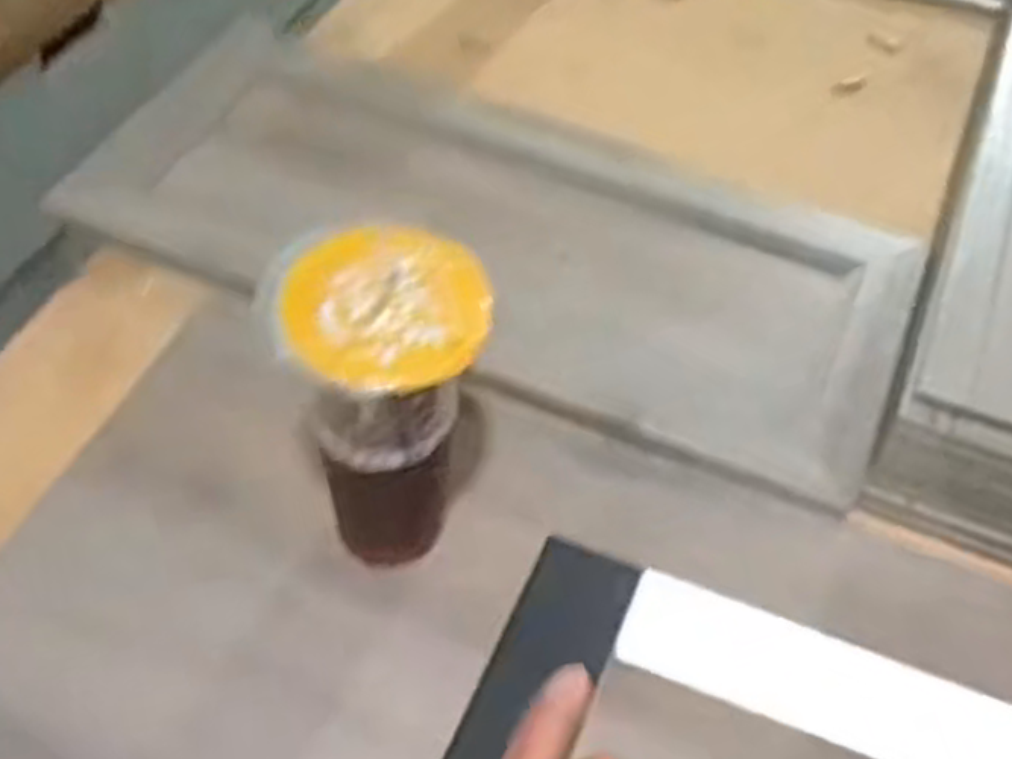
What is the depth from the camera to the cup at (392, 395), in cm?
56.7
